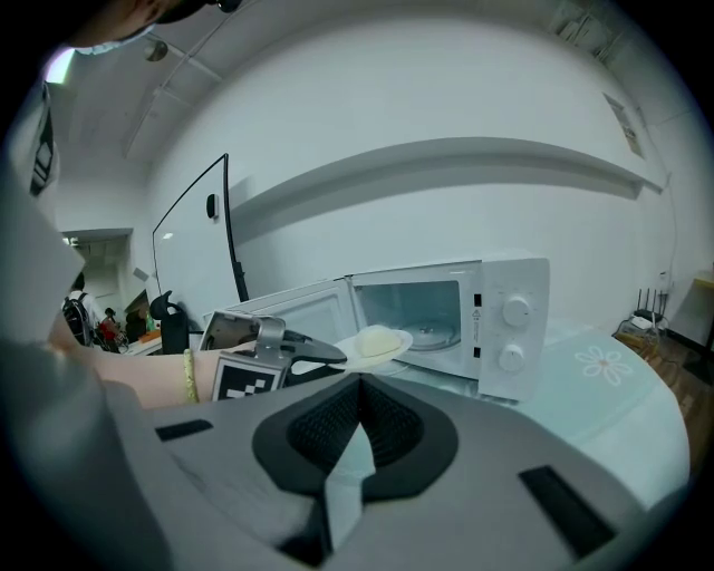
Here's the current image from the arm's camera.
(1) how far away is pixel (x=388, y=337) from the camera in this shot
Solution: 27.9 cm, roughly.
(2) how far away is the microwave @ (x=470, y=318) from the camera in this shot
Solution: 27.1 cm, roughly.
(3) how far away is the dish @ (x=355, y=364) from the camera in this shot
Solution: 24.1 cm, roughly.
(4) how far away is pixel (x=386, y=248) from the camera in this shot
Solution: 78.6 cm, roughly.
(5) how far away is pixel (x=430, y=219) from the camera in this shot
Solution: 71.9 cm, roughly.
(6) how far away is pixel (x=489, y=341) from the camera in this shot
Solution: 22.7 cm, roughly.
